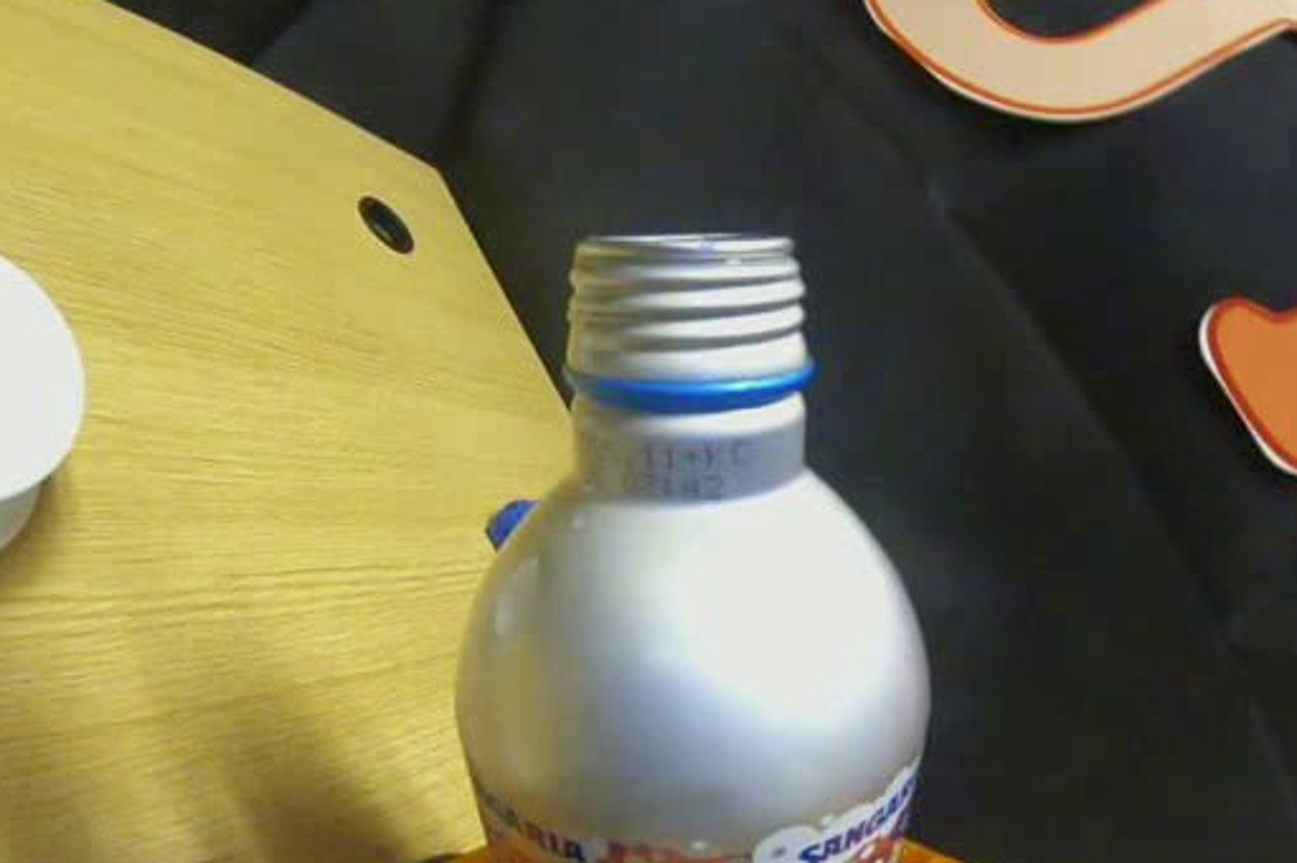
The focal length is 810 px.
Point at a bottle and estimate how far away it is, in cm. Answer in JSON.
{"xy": [694, 676], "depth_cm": 8.2}
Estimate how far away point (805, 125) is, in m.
0.436
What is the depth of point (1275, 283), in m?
0.338
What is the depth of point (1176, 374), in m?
0.367
